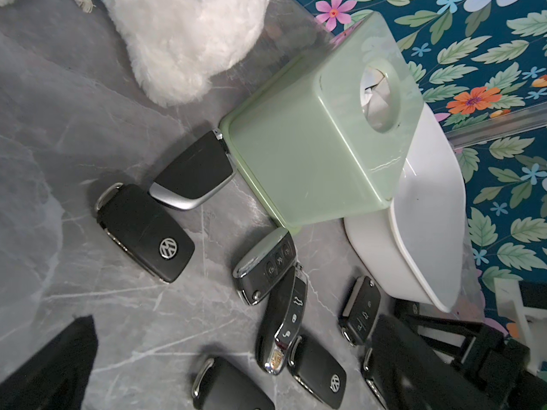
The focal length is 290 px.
If the camera were rotated 180 degrees about its viewing axis, would the round silver badge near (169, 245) appear to the left of the gripper?

no

To spot the round silver badge near the end of an edge-to-edge sweep of the photo, should the sweep begin at the left or right edge?

right

